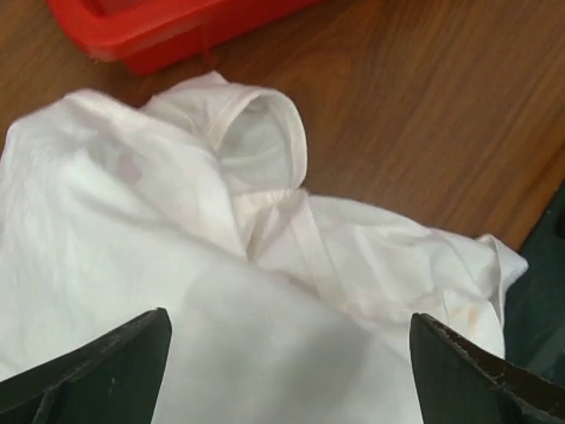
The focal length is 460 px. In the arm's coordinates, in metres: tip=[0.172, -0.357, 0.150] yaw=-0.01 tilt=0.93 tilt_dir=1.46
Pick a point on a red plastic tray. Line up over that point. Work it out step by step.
Red plastic tray: pixel (146, 13)
Going straight down, the gripper lands at: (280, 318)
Error right in the picture ≈ -0.057 m
Error up in the picture ≈ 0.128 m
Picture right, in the arm's axes = (cos(yaw), sin(yaw)) = (cos(-0.01), sin(-0.01)) = (1.000, -0.010)
Picture up, in the arm's axes = (-sin(yaw), cos(yaw)) = (0.010, 1.000)
Move = error right × picture right + error up × picture up = -0.057 × (1.000, -0.010) + 0.128 × (0.010, 1.000) = (-0.056, 0.129) m
Goal = tip + move = (0.172, -0.357) + (-0.056, 0.129) = (0.116, -0.228) m
Length of the move = √((-0.056)² + 0.129²) = 0.141 m
Lined up already (within 0.02 m)? 0.141 ≥ 0.02, so no
